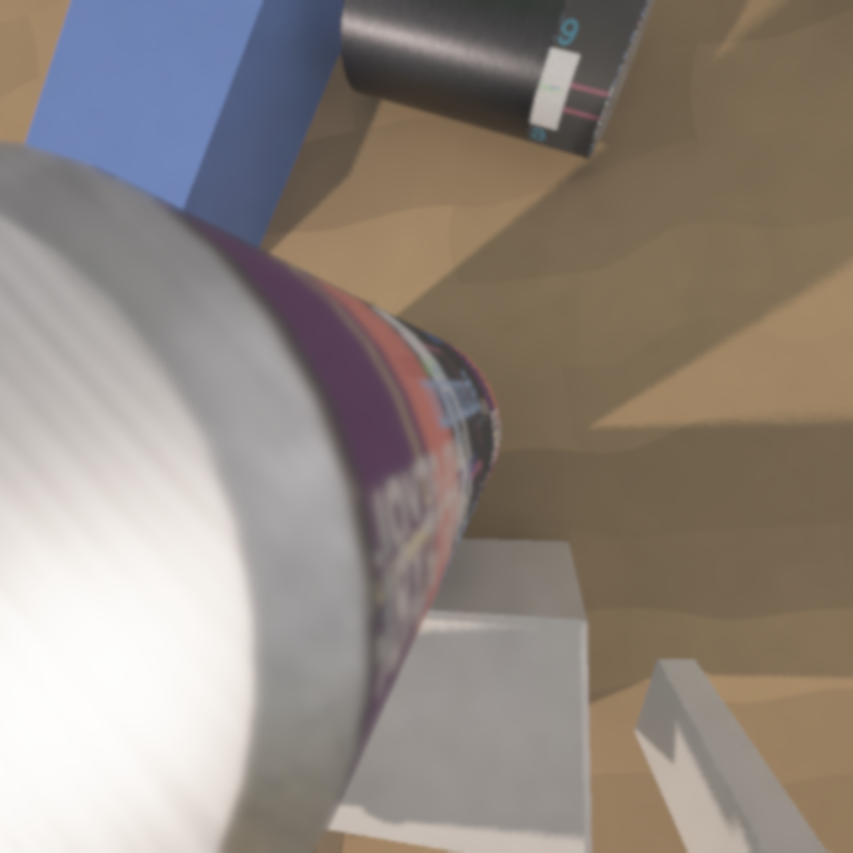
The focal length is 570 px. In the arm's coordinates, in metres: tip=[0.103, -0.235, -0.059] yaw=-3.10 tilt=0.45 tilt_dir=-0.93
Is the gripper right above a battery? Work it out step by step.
Battery: at (498, 63)
Where the gripper would land: (474, 634)
Gap right in the picture ≈ 0.004 m
Gap up in the picture ≈ 0.136 m
Picture right, in the arm's axes = (cos(yaw), sin(yaw)) = (cos(-3.10), sin(-3.10)) = (-0.999, -0.042)
Picture up, in the arm's axes = (-sin(yaw), cos(yaw)) = (0.042, -0.999)
Move = gap right × picture right + gap up × picture up = 0.004 × (-0.999, -0.042) + 0.136 × (0.042, -0.999) = (0.002, -0.136) m
Target = tip + move = (0.103, -0.235) + (0.002, -0.136) = (0.105, -0.371) m
Length of the move = √(0.002² + (-0.136)²) = 0.136 m
Lined up (within 0.02 m)? 0.136 ≥ 0.02, so no
